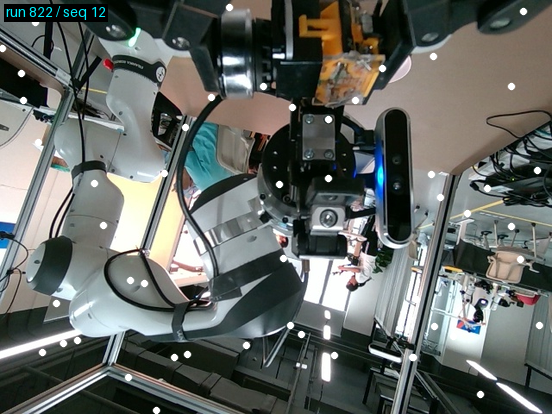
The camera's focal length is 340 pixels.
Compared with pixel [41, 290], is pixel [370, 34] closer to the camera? Yep
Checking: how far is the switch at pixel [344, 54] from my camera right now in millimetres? 122mm
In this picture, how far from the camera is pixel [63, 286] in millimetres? 532mm
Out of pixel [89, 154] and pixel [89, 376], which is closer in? Pixel [89, 154]
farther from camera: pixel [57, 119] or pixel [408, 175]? Pixel [57, 119]
